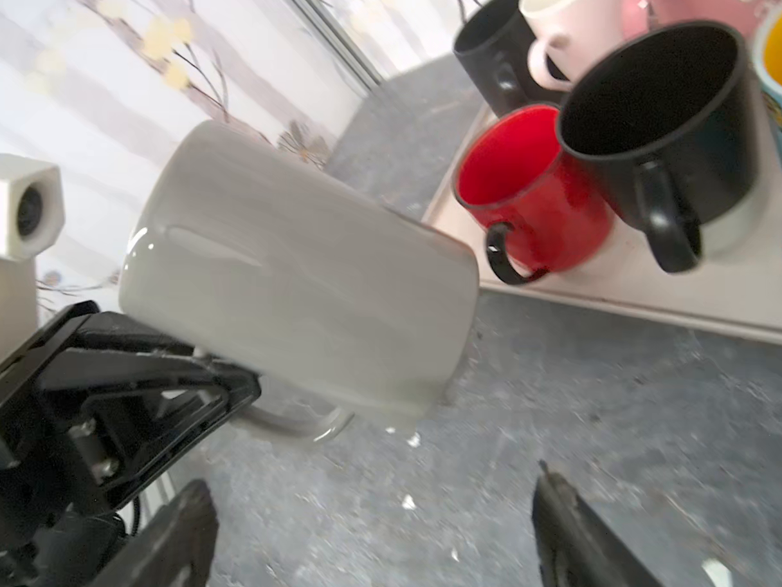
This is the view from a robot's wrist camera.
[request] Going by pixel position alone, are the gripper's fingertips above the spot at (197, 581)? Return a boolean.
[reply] true
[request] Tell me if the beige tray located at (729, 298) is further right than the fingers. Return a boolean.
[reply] true
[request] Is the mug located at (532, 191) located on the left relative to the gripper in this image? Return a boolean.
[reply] false
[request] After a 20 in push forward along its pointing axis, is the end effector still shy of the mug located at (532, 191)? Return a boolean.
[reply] false
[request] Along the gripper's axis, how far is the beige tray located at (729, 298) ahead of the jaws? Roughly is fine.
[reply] 6 in
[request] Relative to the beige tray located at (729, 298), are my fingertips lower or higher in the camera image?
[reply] lower
